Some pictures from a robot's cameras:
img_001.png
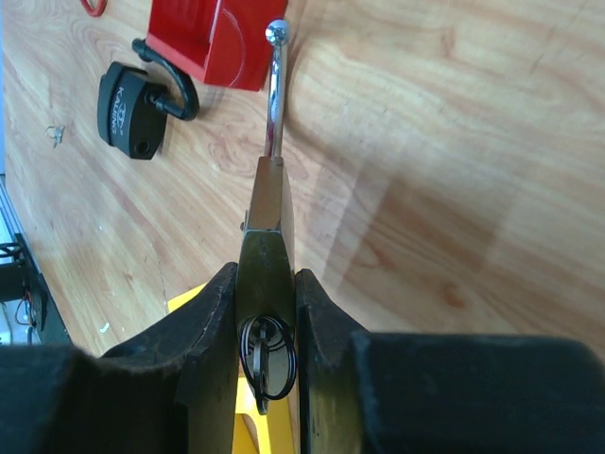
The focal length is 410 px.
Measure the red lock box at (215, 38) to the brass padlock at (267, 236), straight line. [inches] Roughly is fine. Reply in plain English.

Straight line: 4 inches.

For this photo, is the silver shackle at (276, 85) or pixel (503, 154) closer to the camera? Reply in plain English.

pixel (503, 154)

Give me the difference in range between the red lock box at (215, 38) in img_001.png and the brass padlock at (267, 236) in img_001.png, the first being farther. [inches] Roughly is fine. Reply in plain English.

About 2 inches.

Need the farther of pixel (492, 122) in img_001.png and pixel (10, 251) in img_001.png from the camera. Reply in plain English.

Pixel (10, 251) in img_001.png is the farther one.

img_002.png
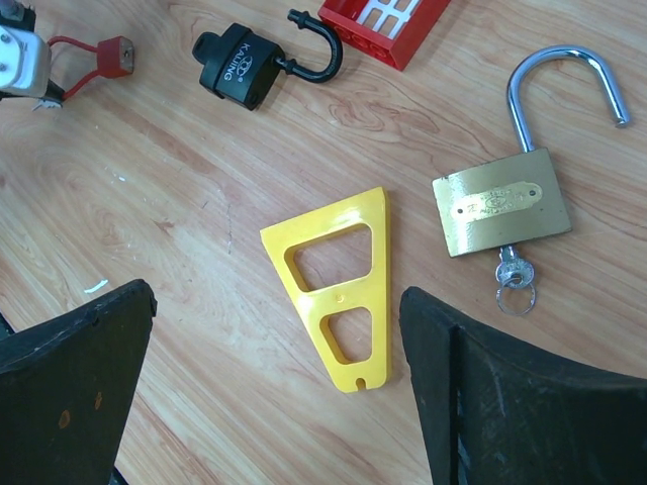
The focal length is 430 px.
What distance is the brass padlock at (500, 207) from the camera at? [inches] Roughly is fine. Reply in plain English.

Looks like 10 inches.

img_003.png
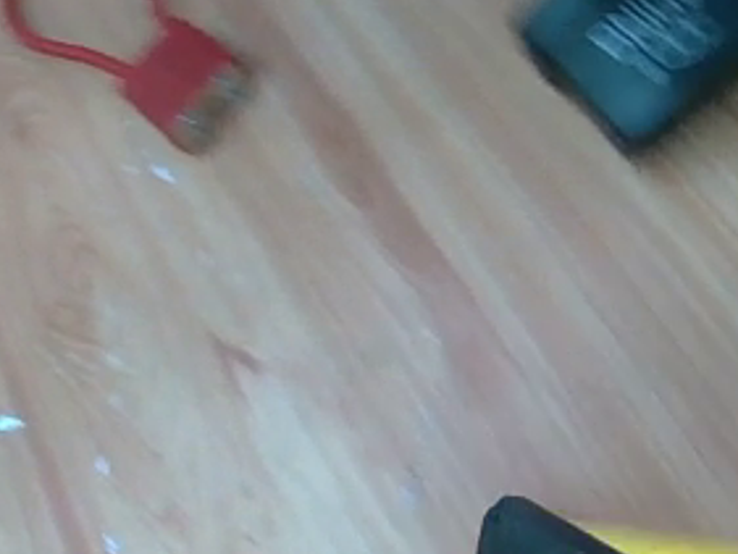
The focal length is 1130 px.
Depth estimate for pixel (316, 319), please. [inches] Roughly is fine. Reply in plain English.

Estimated at 13 inches.

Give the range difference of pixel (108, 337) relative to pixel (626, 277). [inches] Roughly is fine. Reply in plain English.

Around 2 inches, I think.

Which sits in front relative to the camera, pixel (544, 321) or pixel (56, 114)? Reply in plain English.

Pixel (544, 321) is nearer.

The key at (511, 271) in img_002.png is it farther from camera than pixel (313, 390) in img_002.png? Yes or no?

No

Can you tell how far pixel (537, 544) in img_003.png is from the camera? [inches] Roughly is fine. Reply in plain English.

Depth: 5 inches.

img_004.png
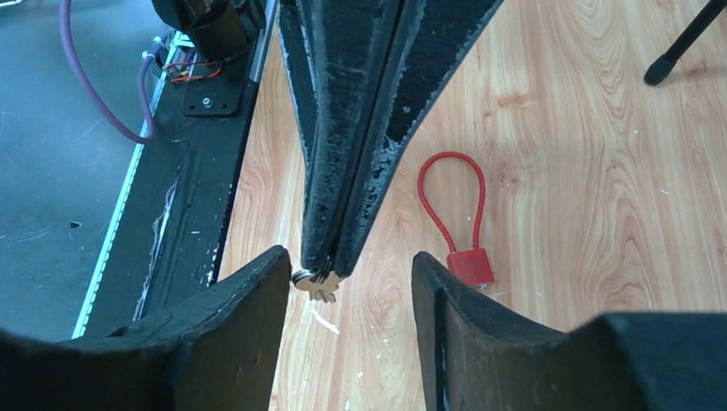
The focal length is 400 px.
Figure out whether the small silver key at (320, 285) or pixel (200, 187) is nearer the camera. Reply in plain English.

The small silver key at (320, 285) is closer to the camera.

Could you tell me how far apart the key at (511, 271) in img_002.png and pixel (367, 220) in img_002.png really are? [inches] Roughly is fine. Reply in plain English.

Around 4 inches, point to point.

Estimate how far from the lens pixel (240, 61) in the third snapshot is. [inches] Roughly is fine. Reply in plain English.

Pixel (240, 61) in the third snapshot sits about 15 inches away.

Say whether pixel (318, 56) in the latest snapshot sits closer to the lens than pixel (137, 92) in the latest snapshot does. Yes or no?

Yes

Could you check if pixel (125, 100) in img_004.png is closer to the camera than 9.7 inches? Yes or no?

No

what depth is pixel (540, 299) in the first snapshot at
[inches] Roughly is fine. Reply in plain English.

Roughly 5 inches.

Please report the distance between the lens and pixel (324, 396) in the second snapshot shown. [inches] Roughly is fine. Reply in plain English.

It's about 12 inches away.

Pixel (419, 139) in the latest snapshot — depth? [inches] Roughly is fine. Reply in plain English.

Around 16 inches.

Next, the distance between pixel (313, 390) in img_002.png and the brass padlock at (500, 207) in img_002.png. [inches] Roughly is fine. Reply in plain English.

Looks like 7 inches.

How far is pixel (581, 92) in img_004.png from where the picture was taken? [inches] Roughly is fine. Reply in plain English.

Roughly 16 inches from the viewpoint.

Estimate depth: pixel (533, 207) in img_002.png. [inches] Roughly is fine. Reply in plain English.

Maybe 10 inches.

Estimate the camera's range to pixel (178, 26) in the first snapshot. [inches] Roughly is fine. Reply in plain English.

Its depth is about 8 inches.

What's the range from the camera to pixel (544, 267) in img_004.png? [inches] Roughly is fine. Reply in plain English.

Its depth is about 14 inches.

